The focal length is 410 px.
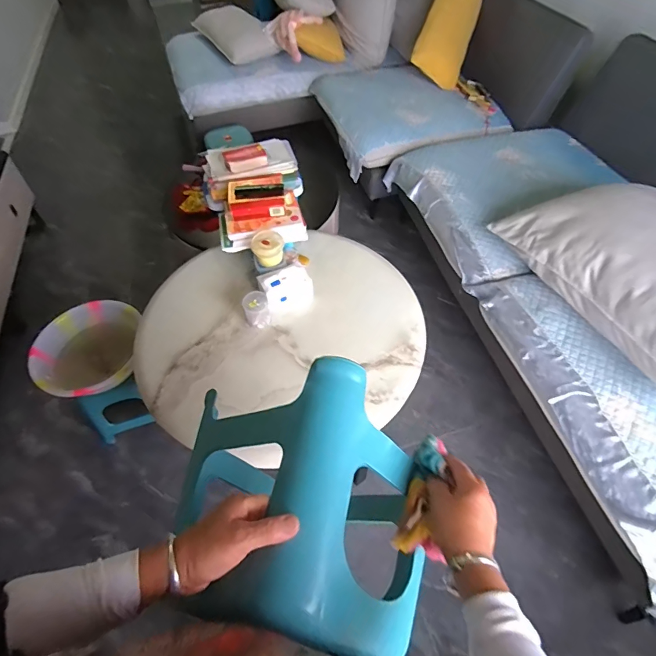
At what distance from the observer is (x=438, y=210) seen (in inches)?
64.90

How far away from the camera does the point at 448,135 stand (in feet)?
6.32

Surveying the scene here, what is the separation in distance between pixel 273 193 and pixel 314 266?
287 millimetres

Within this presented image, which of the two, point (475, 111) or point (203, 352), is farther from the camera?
point (475, 111)

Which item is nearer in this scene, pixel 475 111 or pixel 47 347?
pixel 47 347

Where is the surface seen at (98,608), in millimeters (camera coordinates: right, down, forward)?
(-196, 239, 345)

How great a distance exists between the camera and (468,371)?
1.67m

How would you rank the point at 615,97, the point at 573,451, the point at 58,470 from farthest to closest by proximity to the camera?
1. the point at 615,97
2. the point at 58,470
3. the point at 573,451

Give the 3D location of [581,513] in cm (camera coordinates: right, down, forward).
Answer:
(79.2, 57.9, 132.7)

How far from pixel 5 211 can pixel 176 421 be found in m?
1.51

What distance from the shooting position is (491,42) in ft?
7.18

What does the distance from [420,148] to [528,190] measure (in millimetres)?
523

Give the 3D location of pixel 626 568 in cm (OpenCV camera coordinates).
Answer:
(85.7, 69.0, 122.9)

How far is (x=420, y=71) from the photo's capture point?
2.25 meters

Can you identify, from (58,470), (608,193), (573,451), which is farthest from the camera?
(58,470)

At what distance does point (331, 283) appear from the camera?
141.8cm

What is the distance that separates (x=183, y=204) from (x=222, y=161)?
1.236 ft

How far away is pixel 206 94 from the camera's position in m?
2.25

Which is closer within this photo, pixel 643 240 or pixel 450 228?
pixel 643 240

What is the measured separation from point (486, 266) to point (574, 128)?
51.03 inches

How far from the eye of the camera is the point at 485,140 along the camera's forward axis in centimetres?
195.5

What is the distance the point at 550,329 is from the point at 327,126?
179.7cm

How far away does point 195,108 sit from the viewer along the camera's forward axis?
89.57 inches
